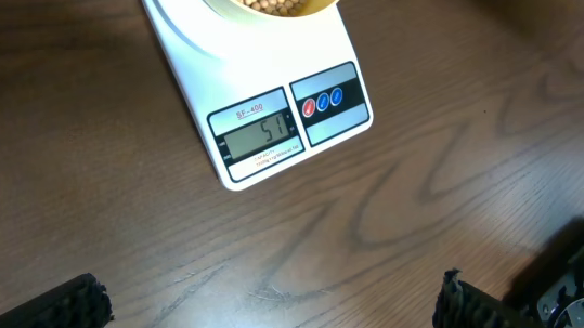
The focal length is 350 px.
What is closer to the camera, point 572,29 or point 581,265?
point 581,265

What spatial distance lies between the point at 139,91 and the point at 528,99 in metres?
0.447

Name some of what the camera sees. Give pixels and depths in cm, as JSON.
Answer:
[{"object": "white scale", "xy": [196, 55], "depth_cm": 25.2}, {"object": "display", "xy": [258, 138], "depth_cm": 27.3}]

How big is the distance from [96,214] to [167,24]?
14.2cm

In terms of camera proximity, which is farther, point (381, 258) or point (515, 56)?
point (515, 56)

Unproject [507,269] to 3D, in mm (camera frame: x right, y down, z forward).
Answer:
(246, 121, 408)

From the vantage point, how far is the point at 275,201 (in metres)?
0.295

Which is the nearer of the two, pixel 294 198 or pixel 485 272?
pixel 294 198

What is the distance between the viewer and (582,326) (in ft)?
1.351

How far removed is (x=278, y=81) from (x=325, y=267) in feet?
0.539

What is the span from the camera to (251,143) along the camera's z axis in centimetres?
27.1

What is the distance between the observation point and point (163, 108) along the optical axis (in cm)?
26.2

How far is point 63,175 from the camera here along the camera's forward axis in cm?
23.1

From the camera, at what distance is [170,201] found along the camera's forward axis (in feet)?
0.849

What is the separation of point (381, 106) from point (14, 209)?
0.310 m

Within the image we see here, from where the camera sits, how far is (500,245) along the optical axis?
0.406 metres

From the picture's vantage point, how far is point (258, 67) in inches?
10.71

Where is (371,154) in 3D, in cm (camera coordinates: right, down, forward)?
(7.5, -0.9, 34.0)
